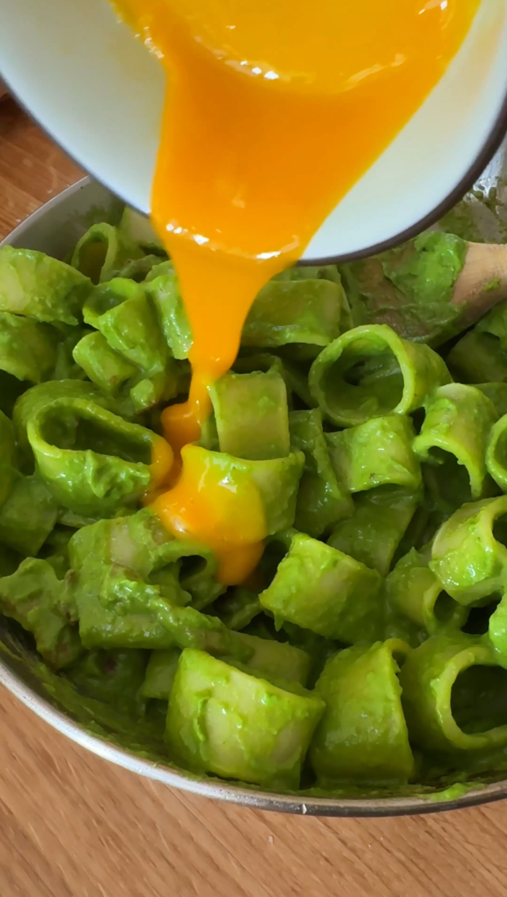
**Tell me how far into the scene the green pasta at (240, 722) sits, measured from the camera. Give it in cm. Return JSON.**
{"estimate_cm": 28.2}

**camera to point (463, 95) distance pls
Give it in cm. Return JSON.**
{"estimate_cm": 26.7}

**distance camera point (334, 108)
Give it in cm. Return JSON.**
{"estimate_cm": 28.3}

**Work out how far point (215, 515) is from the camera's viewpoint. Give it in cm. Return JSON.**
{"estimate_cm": 31.4}

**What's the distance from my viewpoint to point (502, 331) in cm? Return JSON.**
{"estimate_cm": 35.0}

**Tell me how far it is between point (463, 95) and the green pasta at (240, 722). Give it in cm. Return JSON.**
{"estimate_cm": 15.4}

